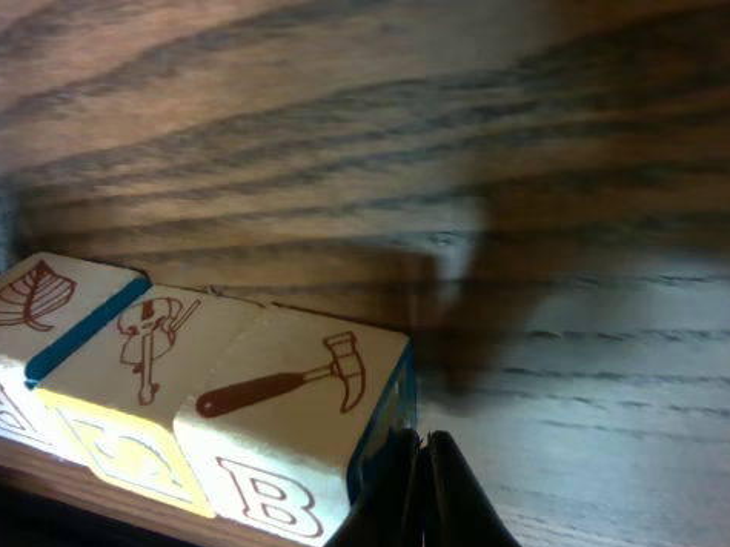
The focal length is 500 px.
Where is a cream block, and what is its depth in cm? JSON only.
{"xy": [116, 391], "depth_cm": 8.3}
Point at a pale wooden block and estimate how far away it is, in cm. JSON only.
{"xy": [14, 328], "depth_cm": 9.2}
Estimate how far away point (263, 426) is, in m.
0.076
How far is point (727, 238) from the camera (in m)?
0.064
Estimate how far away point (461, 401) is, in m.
0.099
